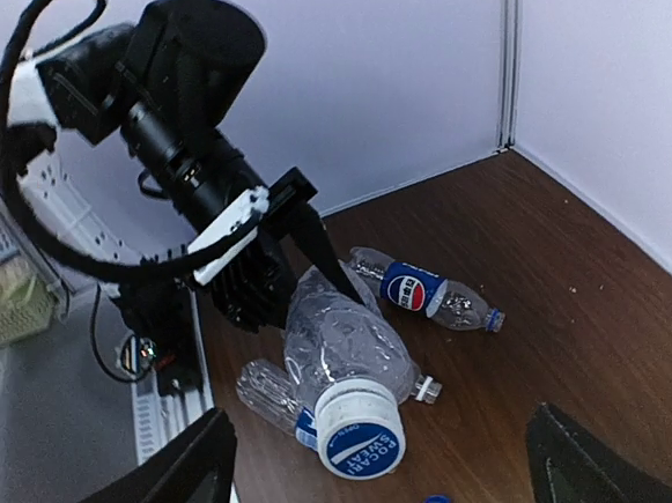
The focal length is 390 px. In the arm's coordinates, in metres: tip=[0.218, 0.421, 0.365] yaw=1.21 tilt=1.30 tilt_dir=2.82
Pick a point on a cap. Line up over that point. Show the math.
Cap: pixel (361, 436)
Spot straight below the gripper: (398, 468)
Error right in the image ≈ -0.010 m
Error up in the image ≈ 0.009 m
Image right, in the arm's axes = (cos(yaw), sin(yaw)) = (cos(1.21), sin(1.21)) = (0.353, 0.936)
Image up, in the arm's axes = (-sin(yaw), cos(yaw)) = (-0.936, 0.353)
Move = error right × image right + error up × image up = -0.010 × (0.353, 0.936) + 0.009 × (-0.936, 0.353) = (-0.012, -0.006) m
New position = tip + move = (0.218, 0.421) + (-0.012, -0.006) = (0.206, 0.415) m
Distance to move = √((-0.012)² + (-0.006)²) = 0.013 m
Lined up already (within 0.02 m)? 0.013 < 0.02, so yes
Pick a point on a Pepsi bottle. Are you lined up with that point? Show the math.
Pepsi bottle: pixel (412, 288)
Spot straight below the gripper: (398, 468)
Error right in the image ≈ 0.001 m
Error up in the image ≈ 0.300 m
Image right, in the arm's axes = (cos(yaw), sin(yaw)) = (cos(1.21), sin(1.21)) = (0.353, 0.936)
Image up, in the arm's axes = (-sin(yaw), cos(yaw)) = (-0.936, 0.353)
Move = error right × image right + error up × image up = 0.001 × (0.353, 0.936) + 0.300 × (-0.936, 0.353) = (-0.280, 0.107) m
New position = tip + move = (0.218, 0.421) + (-0.280, 0.107) = (-0.062, 0.528) m
Distance to move = √((-0.280)² + 0.107²) = 0.300 m
Lined up (within 0.02 m)? 0.300 ≥ 0.02, so no
